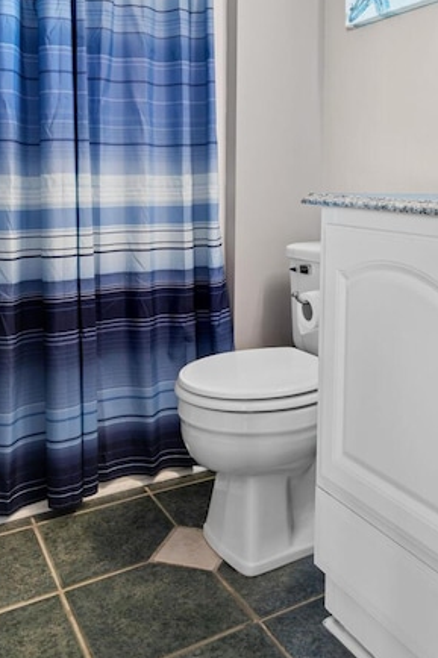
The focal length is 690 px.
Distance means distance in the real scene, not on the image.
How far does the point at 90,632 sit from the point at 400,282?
3.18ft

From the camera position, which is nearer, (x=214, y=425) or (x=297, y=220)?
(x=214, y=425)

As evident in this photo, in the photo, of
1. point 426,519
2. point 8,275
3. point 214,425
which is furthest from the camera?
point 8,275

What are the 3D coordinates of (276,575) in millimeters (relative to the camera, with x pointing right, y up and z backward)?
(141, -550, -1742)

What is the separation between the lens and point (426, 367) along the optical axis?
3.81ft

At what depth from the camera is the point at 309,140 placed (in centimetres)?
231

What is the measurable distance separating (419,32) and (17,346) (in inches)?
57.1

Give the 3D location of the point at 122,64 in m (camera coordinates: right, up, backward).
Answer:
(-0.30, 0.82, -2.03)

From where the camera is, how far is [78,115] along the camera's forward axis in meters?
1.97

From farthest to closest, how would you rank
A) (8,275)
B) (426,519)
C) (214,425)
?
(8,275)
(214,425)
(426,519)

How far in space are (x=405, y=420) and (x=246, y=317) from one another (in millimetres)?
1164

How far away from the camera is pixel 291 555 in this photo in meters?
1.79

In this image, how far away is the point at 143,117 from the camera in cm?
207

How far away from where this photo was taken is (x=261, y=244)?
7.60 ft

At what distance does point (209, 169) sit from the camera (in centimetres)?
216

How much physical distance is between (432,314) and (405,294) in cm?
7

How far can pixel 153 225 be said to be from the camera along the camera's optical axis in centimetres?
216

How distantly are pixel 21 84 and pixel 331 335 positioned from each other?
1183 mm

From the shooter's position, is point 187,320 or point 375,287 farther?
point 187,320

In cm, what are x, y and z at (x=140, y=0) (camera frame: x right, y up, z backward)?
(-25, 102, -201)

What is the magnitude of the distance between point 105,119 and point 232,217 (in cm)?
53

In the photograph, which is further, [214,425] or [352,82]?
[352,82]

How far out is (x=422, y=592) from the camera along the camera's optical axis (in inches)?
49.1
